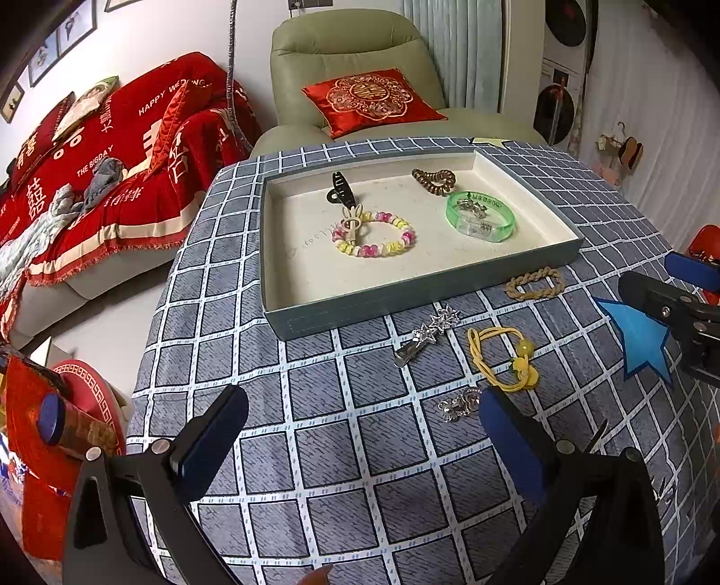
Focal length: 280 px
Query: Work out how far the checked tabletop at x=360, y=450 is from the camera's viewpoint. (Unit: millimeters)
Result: Approximately 147 mm
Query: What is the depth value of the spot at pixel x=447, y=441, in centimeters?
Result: Approximately 14.6 cm
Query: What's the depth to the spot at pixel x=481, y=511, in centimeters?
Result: Approximately 11.6 cm
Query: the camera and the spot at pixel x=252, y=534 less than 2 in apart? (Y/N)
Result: N
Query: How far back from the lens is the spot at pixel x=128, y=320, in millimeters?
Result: Approximately 931 mm
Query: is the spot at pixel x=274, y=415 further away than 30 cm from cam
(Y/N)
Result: N
